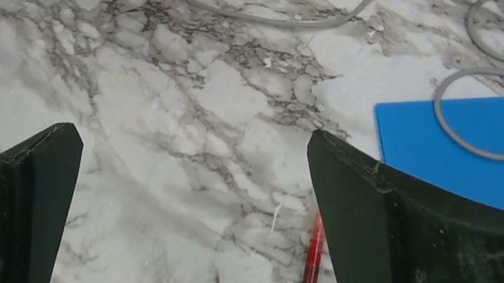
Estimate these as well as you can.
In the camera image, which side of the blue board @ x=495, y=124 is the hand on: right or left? left
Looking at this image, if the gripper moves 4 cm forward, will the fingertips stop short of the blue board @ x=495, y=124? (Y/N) Y
